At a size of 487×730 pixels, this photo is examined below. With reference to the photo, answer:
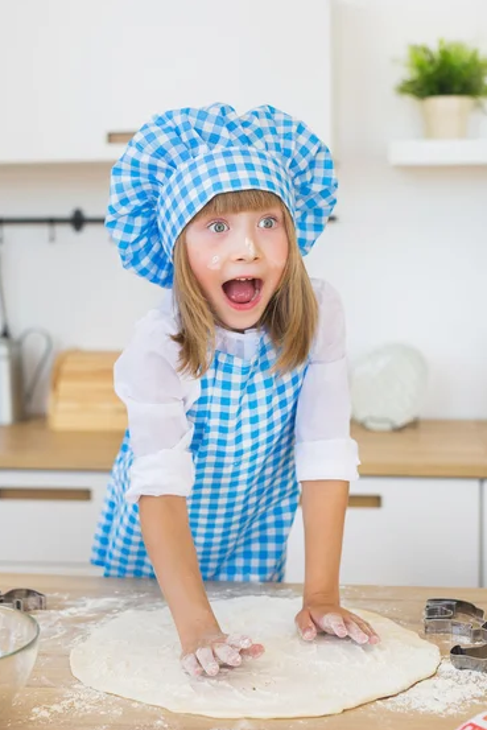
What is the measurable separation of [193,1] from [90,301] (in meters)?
0.80

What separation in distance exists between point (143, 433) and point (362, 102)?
157cm

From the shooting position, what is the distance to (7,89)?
2453 mm

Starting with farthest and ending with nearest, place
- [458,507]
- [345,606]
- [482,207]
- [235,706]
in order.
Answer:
[482,207], [458,507], [345,606], [235,706]

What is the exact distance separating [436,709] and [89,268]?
195 centimetres

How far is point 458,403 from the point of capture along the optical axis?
2717mm

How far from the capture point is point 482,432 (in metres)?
2.54

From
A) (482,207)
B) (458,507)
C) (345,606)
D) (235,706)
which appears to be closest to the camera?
(235,706)

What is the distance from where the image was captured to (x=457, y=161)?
94.8 inches

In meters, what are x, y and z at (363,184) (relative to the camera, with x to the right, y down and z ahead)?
(0.29, -0.44, 2.68)

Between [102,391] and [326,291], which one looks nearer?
[326,291]

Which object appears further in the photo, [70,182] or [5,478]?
[70,182]

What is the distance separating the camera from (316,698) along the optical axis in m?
1.04

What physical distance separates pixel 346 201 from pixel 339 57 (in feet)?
1.11

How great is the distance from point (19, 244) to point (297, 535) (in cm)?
108

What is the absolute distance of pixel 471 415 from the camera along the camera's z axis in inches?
107

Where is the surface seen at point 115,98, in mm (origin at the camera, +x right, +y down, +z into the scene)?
(-279, -580, 2418)

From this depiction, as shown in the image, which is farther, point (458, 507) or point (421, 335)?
point (421, 335)

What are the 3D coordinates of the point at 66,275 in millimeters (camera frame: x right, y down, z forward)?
(-446, -227, 2808)

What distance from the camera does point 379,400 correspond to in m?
2.51

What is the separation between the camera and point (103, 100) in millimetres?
2422

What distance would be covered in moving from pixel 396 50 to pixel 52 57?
0.81 meters

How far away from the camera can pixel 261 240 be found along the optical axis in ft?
4.19
